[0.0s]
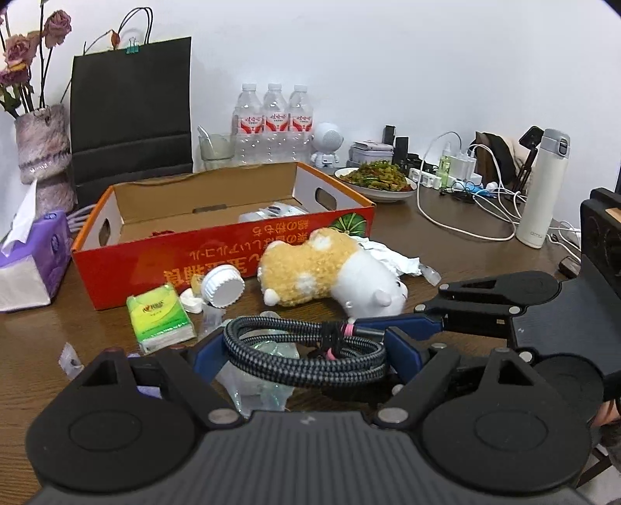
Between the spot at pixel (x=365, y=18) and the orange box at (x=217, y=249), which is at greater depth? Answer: The spot at pixel (x=365, y=18)
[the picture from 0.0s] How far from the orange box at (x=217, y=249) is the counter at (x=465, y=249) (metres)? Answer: About 0.368 m
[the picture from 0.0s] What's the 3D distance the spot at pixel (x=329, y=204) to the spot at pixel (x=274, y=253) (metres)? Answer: About 0.201 m
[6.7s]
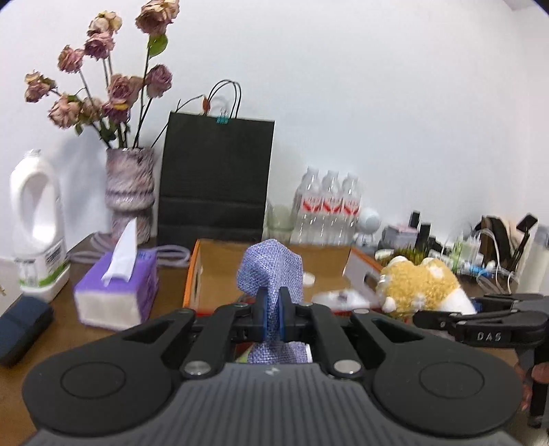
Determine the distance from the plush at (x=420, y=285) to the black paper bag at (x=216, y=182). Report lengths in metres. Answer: About 0.482 m
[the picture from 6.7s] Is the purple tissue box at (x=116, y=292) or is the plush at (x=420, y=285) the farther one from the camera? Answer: The purple tissue box
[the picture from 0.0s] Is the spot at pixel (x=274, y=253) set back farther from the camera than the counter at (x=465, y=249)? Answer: No
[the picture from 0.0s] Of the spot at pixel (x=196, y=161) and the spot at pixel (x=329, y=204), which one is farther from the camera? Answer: The spot at pixel (x=196, y=161)
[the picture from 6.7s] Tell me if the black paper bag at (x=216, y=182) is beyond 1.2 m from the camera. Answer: No
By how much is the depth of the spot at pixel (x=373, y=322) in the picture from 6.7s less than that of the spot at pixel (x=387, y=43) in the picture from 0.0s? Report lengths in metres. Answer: 0.568 m
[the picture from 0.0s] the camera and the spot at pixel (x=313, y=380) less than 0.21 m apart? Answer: Yes
